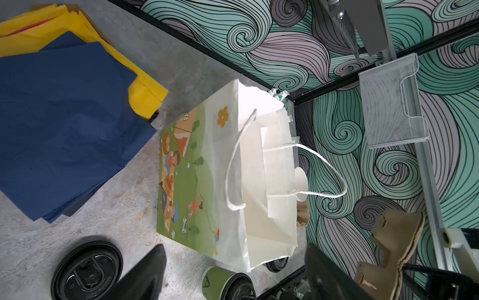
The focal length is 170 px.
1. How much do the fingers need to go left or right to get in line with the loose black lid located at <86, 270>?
Left: 23.5 cm
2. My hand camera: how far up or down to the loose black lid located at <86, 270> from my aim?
Down: 18.6 cm
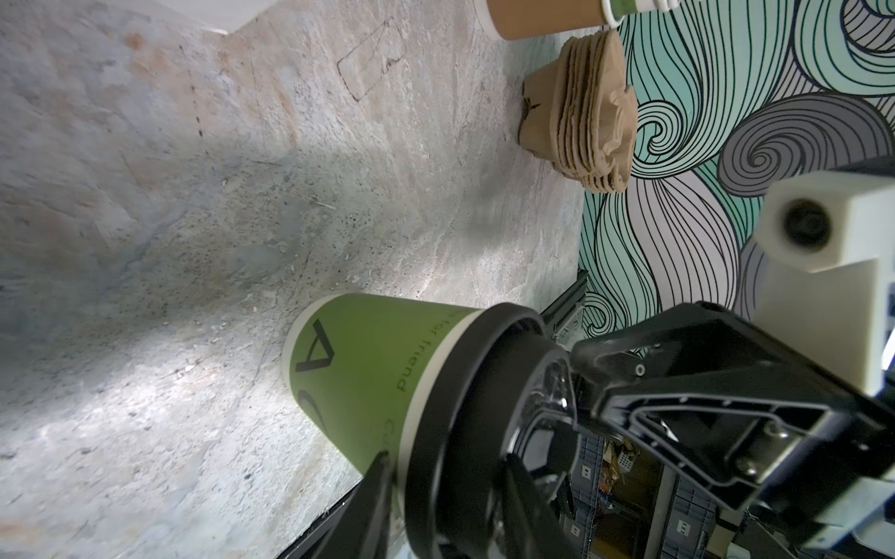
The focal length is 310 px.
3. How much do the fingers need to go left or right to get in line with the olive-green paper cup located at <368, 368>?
Left: 2.5 cm
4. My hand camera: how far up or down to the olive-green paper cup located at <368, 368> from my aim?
Up: 1.3 cm
